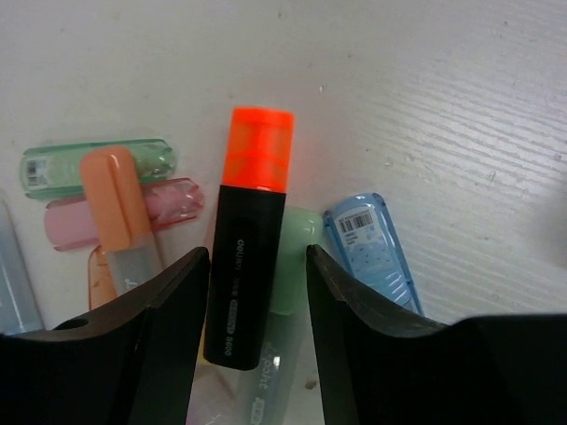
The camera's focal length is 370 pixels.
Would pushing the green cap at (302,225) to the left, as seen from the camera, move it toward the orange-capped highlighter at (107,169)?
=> Yes.
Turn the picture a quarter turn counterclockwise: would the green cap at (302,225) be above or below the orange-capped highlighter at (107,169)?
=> Above.
